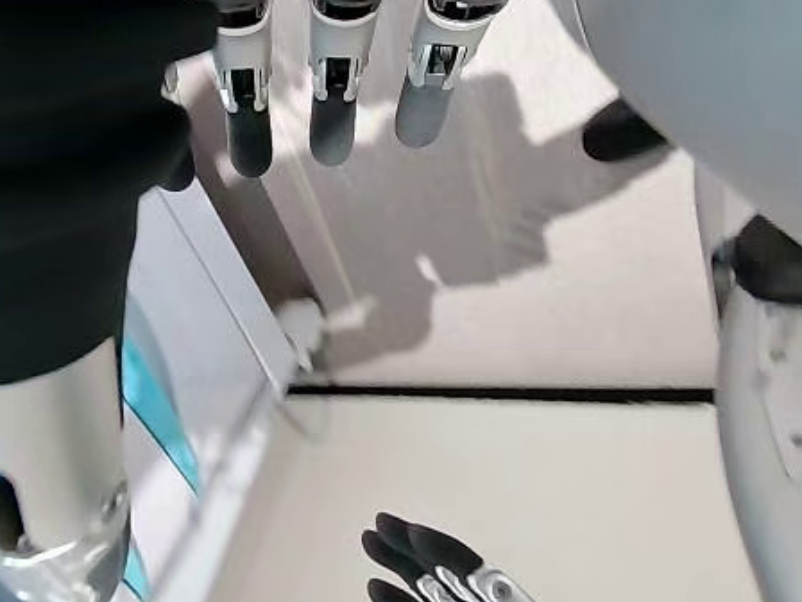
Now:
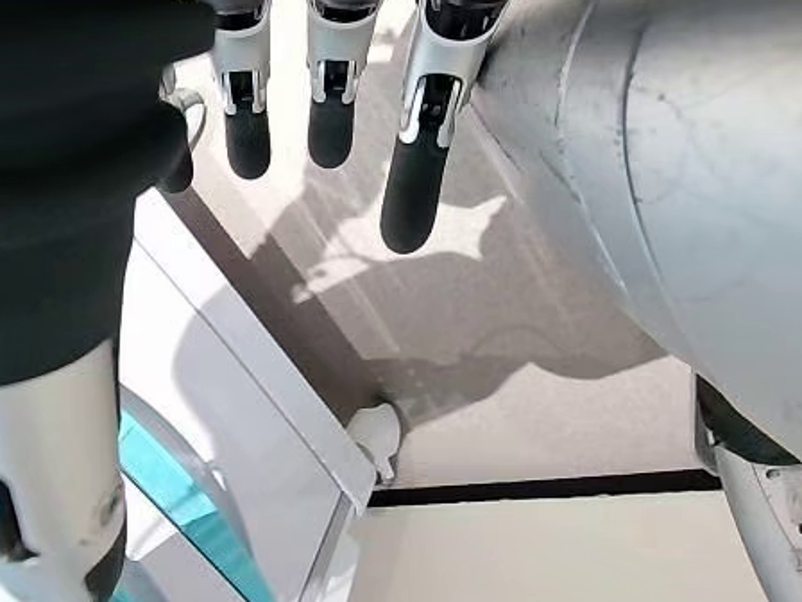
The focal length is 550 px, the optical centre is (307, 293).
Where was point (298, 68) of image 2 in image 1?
out of view
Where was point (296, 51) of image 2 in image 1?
out of view
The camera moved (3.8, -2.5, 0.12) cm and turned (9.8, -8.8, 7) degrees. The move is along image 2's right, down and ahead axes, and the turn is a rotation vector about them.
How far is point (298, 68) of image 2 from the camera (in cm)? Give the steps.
Same point in image 1: out of view, so can't triangulate
Depth ≈ 72.6 cm
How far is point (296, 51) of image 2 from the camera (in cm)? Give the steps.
Same point in image 1: out of view, so can't triangulate
Depth ≈ 71.5 cm
